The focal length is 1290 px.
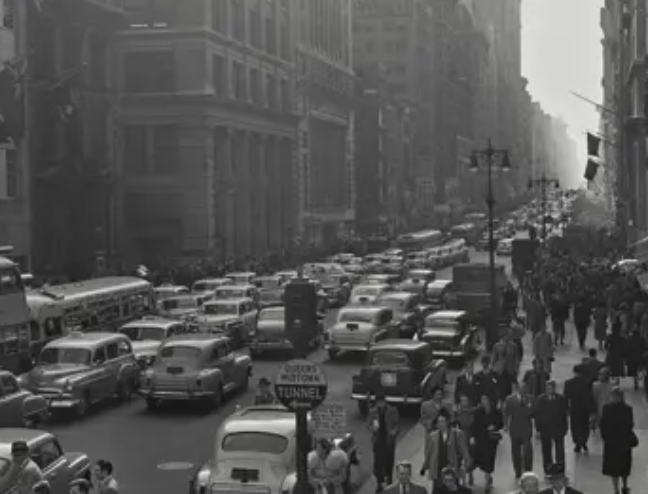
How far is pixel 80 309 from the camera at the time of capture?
3881 centimetres

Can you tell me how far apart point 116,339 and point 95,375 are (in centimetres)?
236

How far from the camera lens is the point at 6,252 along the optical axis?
58.5 m

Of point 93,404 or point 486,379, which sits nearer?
point 486,379

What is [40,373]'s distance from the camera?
28408 millimetres

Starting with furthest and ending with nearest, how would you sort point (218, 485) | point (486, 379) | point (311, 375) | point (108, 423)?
point (108, 423), point (486, 379), point (218, 485), point (311, 375)

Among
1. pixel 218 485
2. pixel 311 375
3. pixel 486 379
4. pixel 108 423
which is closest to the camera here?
pixel 311 375

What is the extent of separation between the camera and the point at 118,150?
79002 mm

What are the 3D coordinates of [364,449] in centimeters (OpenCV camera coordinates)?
(77, 384, 2451)

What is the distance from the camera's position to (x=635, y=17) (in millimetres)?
76876

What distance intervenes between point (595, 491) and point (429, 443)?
3527 millimetres

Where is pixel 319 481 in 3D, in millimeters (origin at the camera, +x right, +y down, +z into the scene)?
(-62, 3137, 17276)

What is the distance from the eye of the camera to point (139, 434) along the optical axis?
2621 centimetres

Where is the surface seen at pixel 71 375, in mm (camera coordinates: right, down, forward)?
(-5521, 2811, 28259)

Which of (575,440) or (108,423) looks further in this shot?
(108,423)

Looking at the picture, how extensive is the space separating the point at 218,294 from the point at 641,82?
34347 millimetres

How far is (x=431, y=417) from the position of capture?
1886 centimetres

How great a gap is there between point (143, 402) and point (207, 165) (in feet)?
163

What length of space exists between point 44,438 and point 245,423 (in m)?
2.83

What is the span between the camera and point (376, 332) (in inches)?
1479

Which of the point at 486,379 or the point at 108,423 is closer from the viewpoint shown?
the point at 486,379

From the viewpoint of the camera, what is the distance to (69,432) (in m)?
26.5

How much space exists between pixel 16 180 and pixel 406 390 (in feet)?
124
